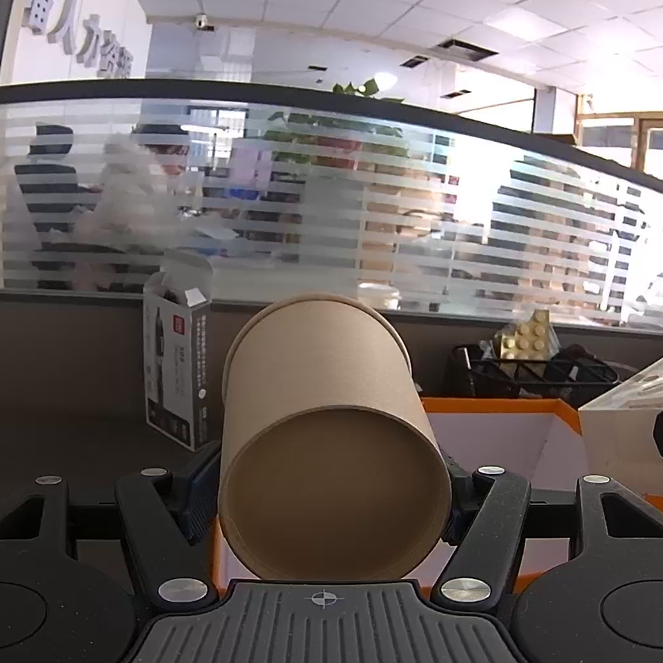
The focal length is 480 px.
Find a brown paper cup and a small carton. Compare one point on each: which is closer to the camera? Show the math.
Brown paper cup: pixel (333, 471), depth ≈ 9.7 cm
Small carton: pixel (175, 296), depth ≈ 40.8 cm
Depths: 9.7 < 40.8
Closer: brown paper cup
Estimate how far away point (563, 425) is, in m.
0.374
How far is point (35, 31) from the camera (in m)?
1.671
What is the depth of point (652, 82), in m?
3.532
